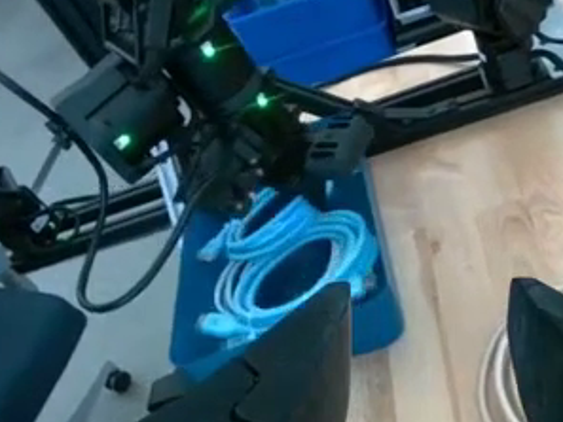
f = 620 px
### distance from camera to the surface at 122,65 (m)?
0.42

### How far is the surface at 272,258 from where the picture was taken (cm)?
56

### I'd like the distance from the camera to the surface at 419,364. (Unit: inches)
18

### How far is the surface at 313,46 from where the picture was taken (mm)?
2310

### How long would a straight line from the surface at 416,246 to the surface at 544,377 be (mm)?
474

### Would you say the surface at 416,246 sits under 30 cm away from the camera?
No

